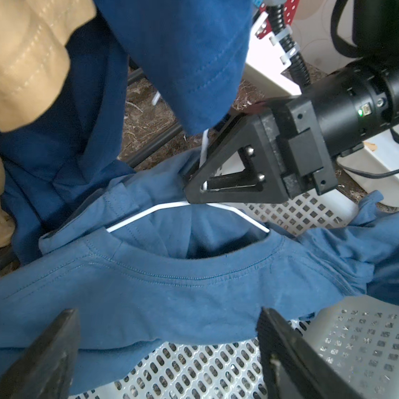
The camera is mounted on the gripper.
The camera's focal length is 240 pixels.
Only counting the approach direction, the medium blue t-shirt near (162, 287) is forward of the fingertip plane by 0.093 m.
